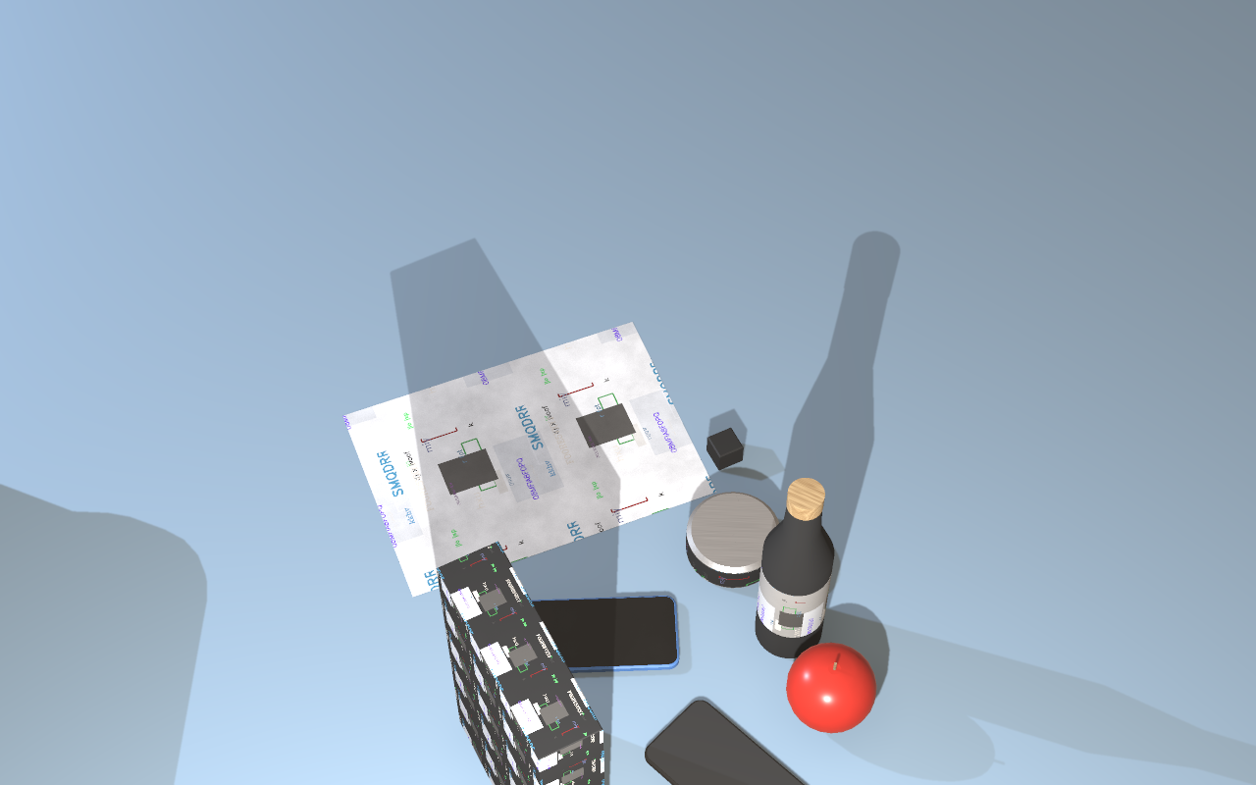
Input: Need depth of the box at (x=514, y=679) from the camera. Tell me briefly.
Output: I'd say 156 centimeters.
Input: Does the can at (x=729, y=538) lie beyond 100 centimeters of the camera? Write 1 for yes and 0 for no.
Output: 1
Input: From the can at (x=729, y=538), how far is the bottle at (x=795, y=575)? Tell me briefly.
Output: Approximately 16 centimeters.
Input: Say the depth of the bottle at (x=795, y=575). Tell me briefly.
Output: That's 175 centimeters.
Input: Nearer to camera: the spot at (x=1055, y=180), or the spot at (x=520, y=648)? Tell me briefly.
Output: The nearer one is the spot at (x=520, y=648).
Input: Taking depth into account, what's the distance between the box at (x=514, y=679) and the spot at (x=266, y=14)? Tell me briefly.
Output: About 102 centimeters, straight-line.
Input: The spot at (x=821, y=663) and the spot at (x=266, y=14): how much farther off is the second one? Tell me briefly.
Output: Close to 52 centimeters.
Input: Quick one: depth of the spot at (x=355, y=50)? Tell me briefly.
Output: The depth is 228 centimeters.
